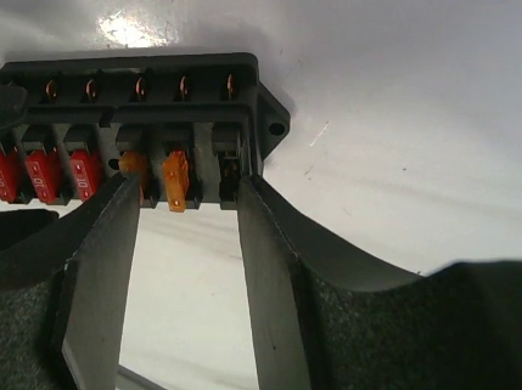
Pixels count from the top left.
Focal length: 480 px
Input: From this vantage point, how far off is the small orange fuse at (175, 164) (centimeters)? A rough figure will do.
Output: 14 cm
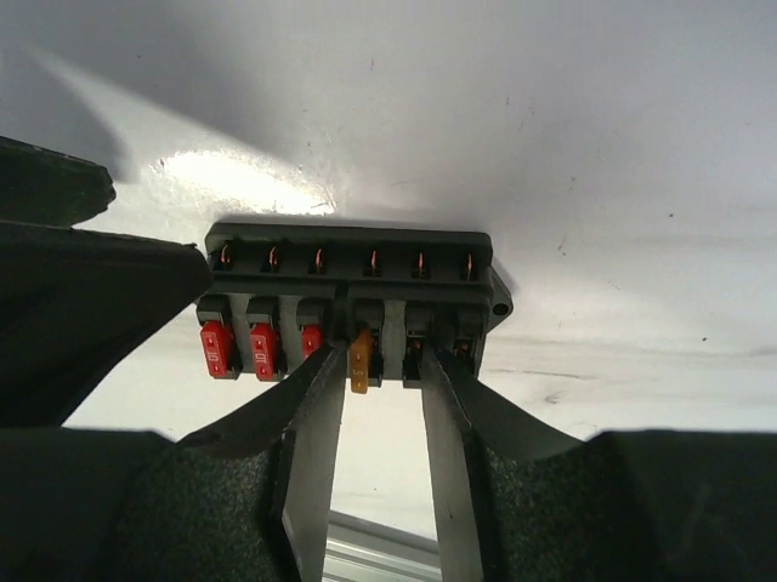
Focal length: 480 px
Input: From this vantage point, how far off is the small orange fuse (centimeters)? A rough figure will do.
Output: 15 cm
